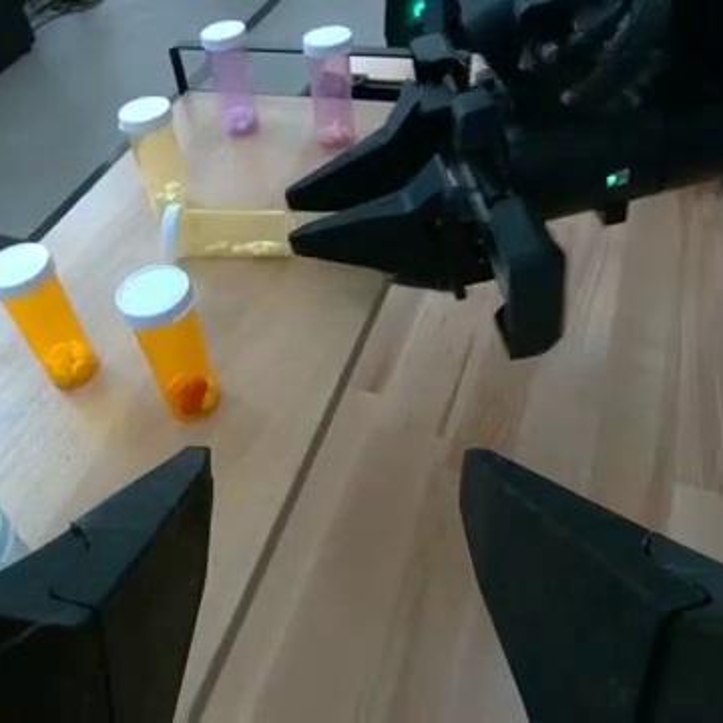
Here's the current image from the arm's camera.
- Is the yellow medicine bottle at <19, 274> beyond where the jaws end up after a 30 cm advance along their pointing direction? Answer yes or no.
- no
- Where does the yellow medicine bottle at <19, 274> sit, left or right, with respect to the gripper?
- left
